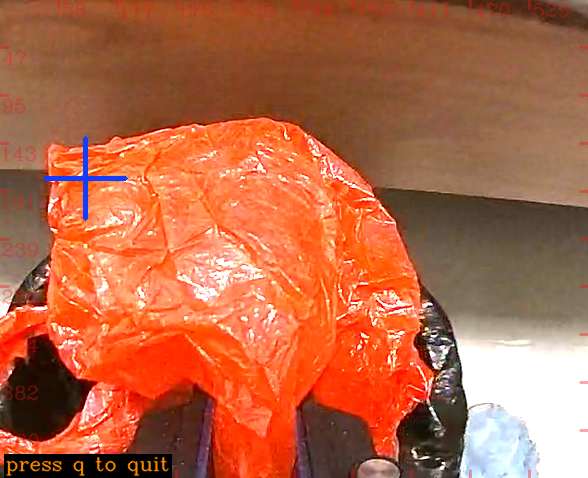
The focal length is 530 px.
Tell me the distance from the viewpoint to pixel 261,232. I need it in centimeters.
Depth: 10.6 centimeters.
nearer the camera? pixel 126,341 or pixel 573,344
Pixel 126,341 is closer.
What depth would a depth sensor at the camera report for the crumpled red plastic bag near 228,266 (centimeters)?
Roughly 9.9 centimeters from the viewpoint.
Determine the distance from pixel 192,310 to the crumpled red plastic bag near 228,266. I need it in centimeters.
Best guess: 1.1 centimeters.
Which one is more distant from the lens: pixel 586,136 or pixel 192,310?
Probably pixel 586,136.
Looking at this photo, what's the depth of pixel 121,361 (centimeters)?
9.7 centimeters from the camera.
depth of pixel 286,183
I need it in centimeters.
Approximately 11.8 centimeters.
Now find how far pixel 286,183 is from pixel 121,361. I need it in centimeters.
Somewhere around 5.2 centimeters.
